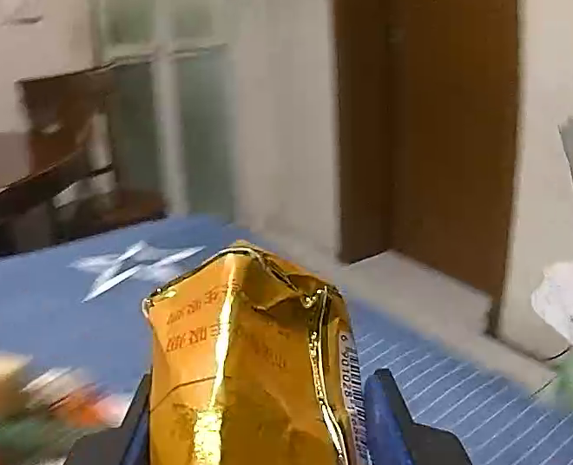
At what distance from the camera does pixel (x=248, y=177) appear? Answer in centimetres.
=> 268
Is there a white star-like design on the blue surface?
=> Yes, the blue surface has a white star-like design.
is the camera less than 5 cm away from the crumpled gold foil cigarette pack at pixel (x=252, y=443)
=> No.
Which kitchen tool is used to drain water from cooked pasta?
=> A colander
Less than 90 cm between the lens and the blue checked table at pixel (x=4, y=313)?
=> Yes.
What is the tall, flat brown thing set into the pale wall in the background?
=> A door
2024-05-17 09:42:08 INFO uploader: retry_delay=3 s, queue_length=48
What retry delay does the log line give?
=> 3 s
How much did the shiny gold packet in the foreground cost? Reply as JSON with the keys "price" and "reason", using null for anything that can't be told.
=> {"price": null, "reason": "The photo does not show what the packet cost."}
I want to know how far pixel (x=194, y=12) is from the camera. Answer in centimetres.
=> 236
